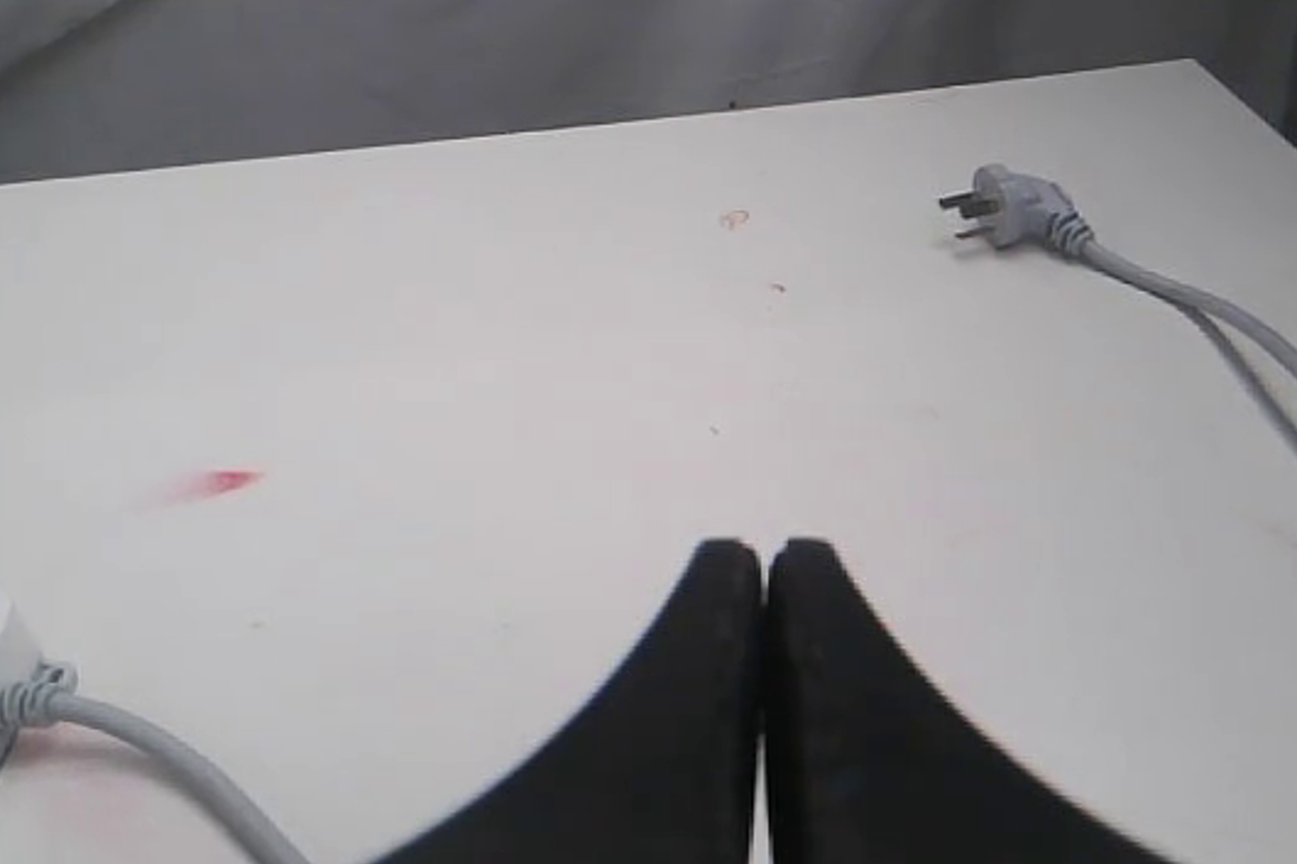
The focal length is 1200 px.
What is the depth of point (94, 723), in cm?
33.5
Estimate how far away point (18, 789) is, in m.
0.323
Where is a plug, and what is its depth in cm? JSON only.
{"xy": [1019, 206], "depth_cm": 51.5}
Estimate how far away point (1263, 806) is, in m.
0.297
